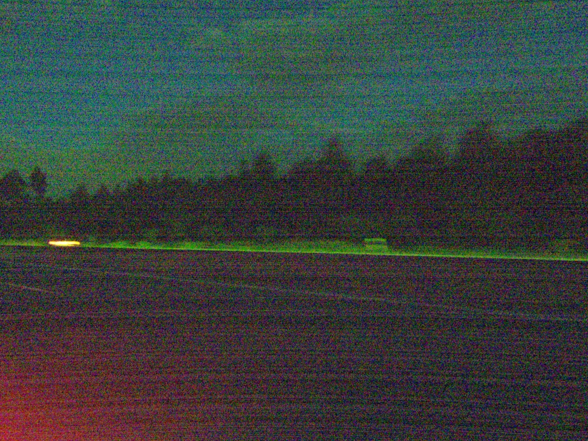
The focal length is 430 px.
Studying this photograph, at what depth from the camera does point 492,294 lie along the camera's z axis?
29.3 feet

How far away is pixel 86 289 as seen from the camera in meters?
11.4

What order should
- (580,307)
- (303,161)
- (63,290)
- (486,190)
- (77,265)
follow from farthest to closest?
(303,161), (486,190), (77,265), (63,290), (580,307)

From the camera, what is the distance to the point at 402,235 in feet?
136

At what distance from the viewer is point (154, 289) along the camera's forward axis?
11.2 meters

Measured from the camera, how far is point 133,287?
38.3 feet

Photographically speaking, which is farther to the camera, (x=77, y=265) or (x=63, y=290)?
(x=77, y=265)

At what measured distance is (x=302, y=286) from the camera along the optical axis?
11376mm

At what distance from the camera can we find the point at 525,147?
4737 cm

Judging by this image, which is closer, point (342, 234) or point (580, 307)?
point (580, 307)

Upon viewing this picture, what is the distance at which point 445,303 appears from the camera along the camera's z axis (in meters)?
8.71

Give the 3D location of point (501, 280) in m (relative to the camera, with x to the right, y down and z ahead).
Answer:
(4.17, 1.17, 8.97)

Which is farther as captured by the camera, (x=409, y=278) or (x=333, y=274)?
(x=333, y=274)

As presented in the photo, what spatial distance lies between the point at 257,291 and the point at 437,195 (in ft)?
151

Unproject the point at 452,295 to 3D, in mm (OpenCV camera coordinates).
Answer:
(3338, 1533, 9348)

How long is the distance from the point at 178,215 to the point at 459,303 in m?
74.2

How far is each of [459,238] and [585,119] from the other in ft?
63.7

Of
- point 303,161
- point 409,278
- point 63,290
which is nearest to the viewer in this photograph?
point 409,278

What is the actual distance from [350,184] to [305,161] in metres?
8.75

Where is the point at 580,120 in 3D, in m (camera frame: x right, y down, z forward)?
(33.53, -11.36, 53.21)

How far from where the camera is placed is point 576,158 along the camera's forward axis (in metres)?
42.6

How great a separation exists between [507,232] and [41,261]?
3245 cm

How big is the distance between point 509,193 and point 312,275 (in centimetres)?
5121
